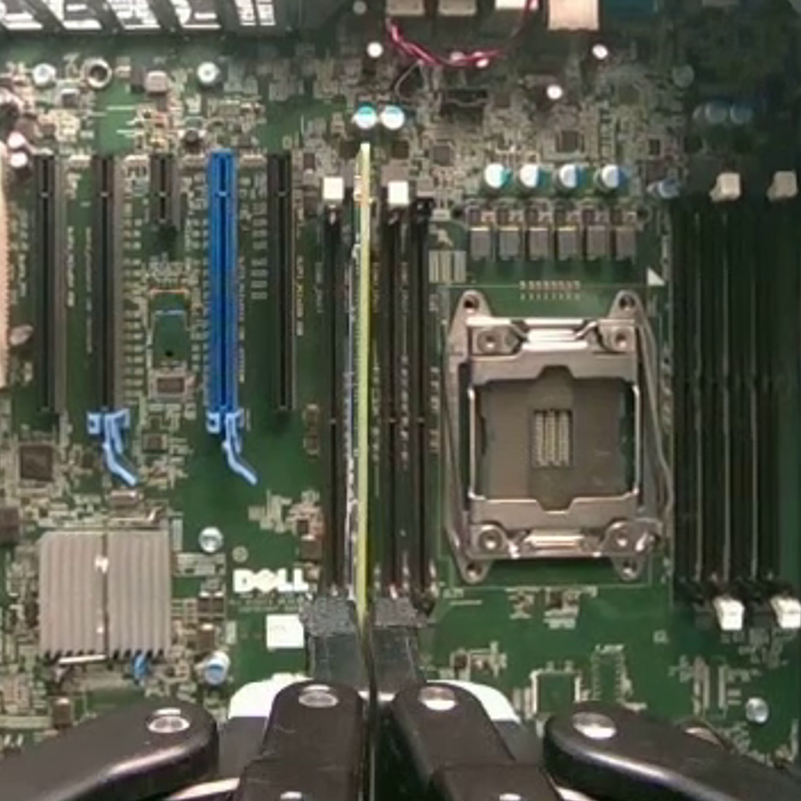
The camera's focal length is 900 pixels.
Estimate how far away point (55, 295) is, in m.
0.31
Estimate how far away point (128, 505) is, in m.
0.32
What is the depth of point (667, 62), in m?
0.32
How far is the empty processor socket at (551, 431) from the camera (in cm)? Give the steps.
Actual size ≈ 8.3 cm
Endpoints: (550, 321), (554, 558)
Size in the image = √((554 − 550)² + (558 − 321)²) = 237 px
Distance = focal length × actual size / size in the image = 900 × 8.3 / 237 = 31.5 cm
